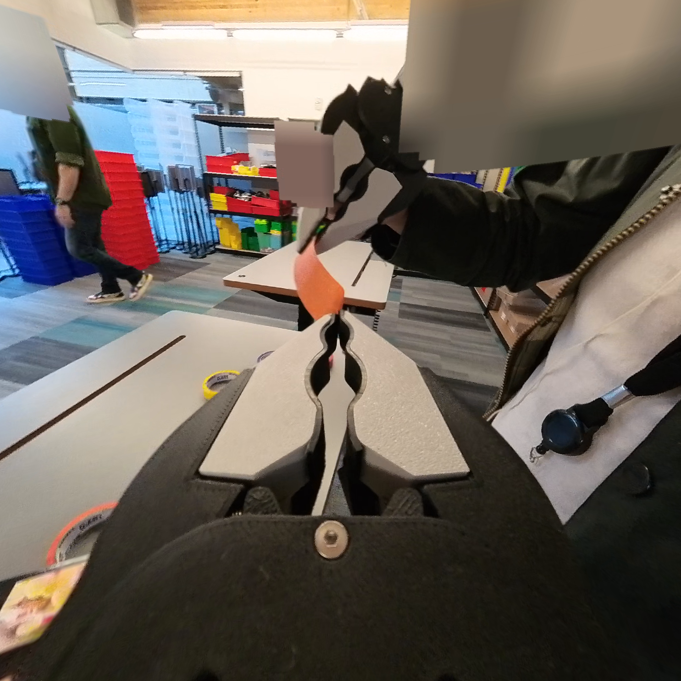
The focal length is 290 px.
extra depth of the surface at x=196, y=62 over the surface at x=36, y=502:
3.6 meters
real distance the surface at x=196, y=62 to the surface at x=311, y=461:
6.0 meters
the surface at x=111, y=160 distance from lens:
3.2 meters
deeper of the surface at x=241, y=313 and the surface at x=311, y=461:
the surface at x=241, y=313
viewer distance to the surface at x=0, y=143:
3.1 meters
Distance (the surface at x=36, y=502, the surface at x=313, y=470):
0.7 meters
